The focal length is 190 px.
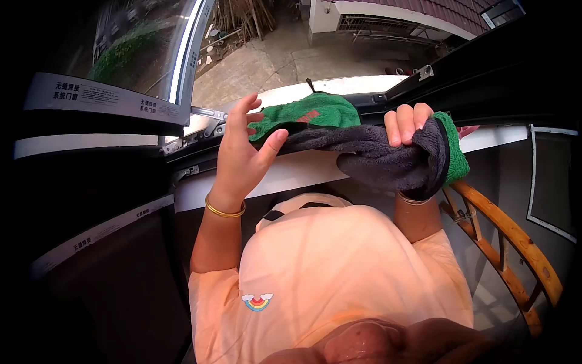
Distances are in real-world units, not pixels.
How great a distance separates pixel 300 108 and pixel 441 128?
313mm

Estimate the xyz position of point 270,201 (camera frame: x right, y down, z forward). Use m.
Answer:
(-0.105, 0.068, 0.689)

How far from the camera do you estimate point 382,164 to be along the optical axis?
18.2 centimetres

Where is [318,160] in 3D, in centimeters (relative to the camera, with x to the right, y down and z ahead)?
(5.9, -6.6, 53.1)

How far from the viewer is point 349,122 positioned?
14.61 inches

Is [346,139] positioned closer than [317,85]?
Yes

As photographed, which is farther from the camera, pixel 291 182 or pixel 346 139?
pixel 291 182

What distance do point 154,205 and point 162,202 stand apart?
3.0cm

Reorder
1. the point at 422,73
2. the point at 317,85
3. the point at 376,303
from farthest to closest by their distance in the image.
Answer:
1. the point at 317,85
2. the point at 422,73
3. the point at 376,303

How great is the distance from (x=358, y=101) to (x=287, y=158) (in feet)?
0.852

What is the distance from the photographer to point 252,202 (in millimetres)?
661

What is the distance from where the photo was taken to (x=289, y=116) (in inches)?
15.25

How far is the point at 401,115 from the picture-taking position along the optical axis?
16.9cm

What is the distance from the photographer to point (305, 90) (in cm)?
44.5

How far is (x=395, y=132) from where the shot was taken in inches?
6.69

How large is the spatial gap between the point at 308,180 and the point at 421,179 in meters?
0.338

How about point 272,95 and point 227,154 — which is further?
point 272,95

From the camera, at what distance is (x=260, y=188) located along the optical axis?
0.475 metres

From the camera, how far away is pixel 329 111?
377 mm

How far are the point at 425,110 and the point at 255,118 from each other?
9.30 inches

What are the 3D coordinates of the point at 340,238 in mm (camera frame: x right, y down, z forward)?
(58, 76, 243)

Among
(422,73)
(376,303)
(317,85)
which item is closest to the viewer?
(376,303)

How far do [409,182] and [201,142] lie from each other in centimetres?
43.7
